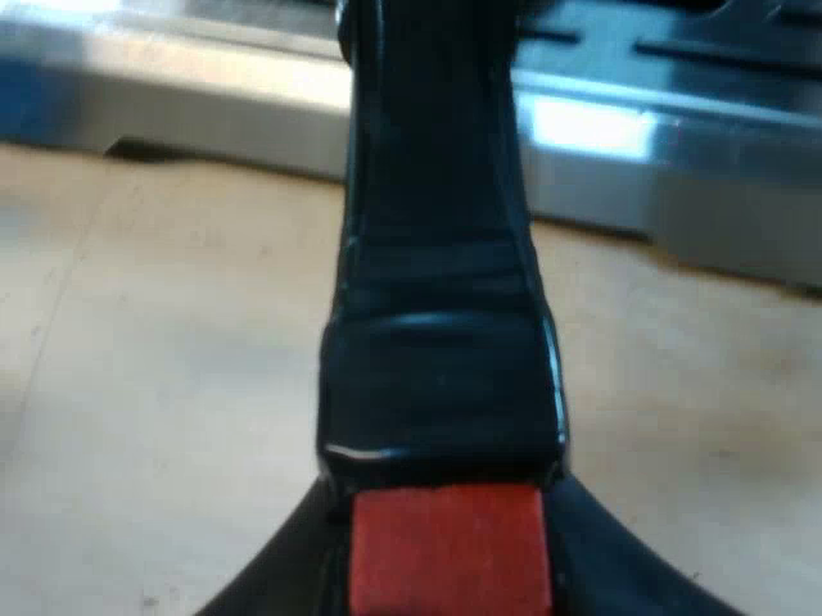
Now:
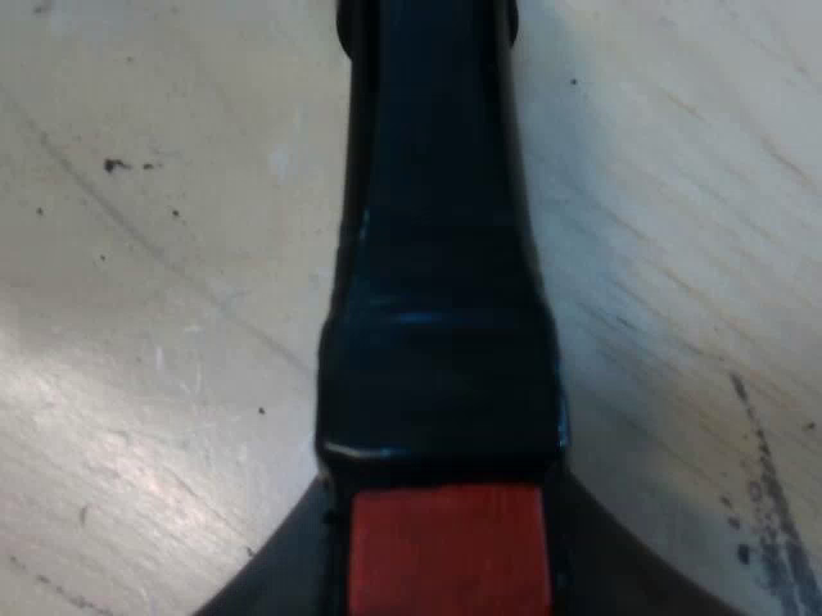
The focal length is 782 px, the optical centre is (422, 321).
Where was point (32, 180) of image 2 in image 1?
out of view
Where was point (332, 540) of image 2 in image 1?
on the gripper
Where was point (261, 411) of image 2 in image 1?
out of view
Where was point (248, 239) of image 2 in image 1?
out of view
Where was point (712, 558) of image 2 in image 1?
out of view
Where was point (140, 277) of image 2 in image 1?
out of view
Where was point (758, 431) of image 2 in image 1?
out of view
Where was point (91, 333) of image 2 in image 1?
out of view
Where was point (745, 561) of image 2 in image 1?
out of view
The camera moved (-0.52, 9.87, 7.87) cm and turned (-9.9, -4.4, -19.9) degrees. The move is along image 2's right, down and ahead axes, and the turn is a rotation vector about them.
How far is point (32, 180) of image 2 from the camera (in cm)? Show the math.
In image 1: out of view, so can't triangulate
Depth ≈ 14.4 cm
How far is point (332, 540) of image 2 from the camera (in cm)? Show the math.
In image 1: it moves with the camera, so can't triangulate
Depth ≈ 8.2 cm
